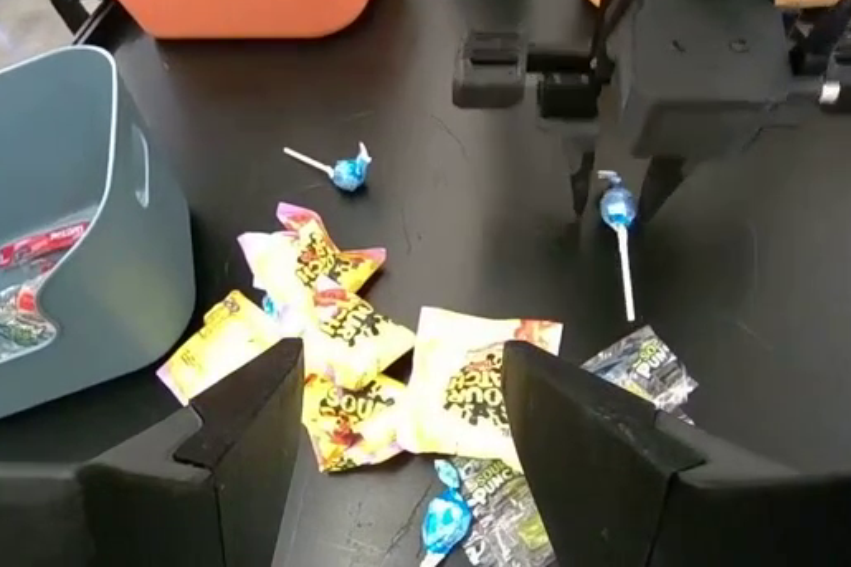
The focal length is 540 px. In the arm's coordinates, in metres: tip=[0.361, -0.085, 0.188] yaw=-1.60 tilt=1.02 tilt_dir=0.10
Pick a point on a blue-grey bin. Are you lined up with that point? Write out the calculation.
Blue-grey bin: at (22, 154)
Spot straight below the gripper: (455, 541)
Gap right in the image ≈ -0.271 m
Gap up in the image ≈ 0.245 m
Image right, in the arm's axes = (cos(yaw), sin(yaw)) = (cos(-1.60), sin(-1.60)) = (-0.029, -1.000)
Image up, in the arm's axes = (-sin(yaw), cos(yaw)) = (1.000, -0.029)
Move = gap right × image right + gap up × image up = -0.271 × (-0.029, -1.000) + 0.245 × (1.000, -0.029) = (0.253, 0.264) m
Goal = tip + move = (0.361, -0.085) + (0.253, 0.264) = (0.614, 0.179) m
Distance to move = √(0.253² + 0.264²) = 0.366 m
Lined up (within 0.02 m)? 0.366 ≥ 0.02, so no
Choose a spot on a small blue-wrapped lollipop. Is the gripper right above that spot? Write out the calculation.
Small blue-wrapped lollipop: at (347, 176)
Spot straight below the gripper: (455, 541)
Gap right in the image ≈ -0.047 m
Gap up in the image ≈ 0.224 m
Image right, in the arm's axes = (cos(yaw), sin(yaw)) = (cos(-1.60), sin(-1.60)) = (-0.029, -1.000)
Image up, in the arm's axes = (-sin(yaw), cos(yaw)) = (1.000, -0.029)
Move = gap right × image right + gap up × image up = -0.047 × (-0.029, -1.000) + 0.224 × (1.000, -0.029) = (0.225, 0.041) m
Goal = tip + move = (0.361, -0.085) + (0.225, 0.041) = (0.586, -0.044) m
Distance to move = √(0.225² + 0.041²) = 0.229 m
Lined up (within 0.02 m)? 0.229 ≥ 0.02, so no
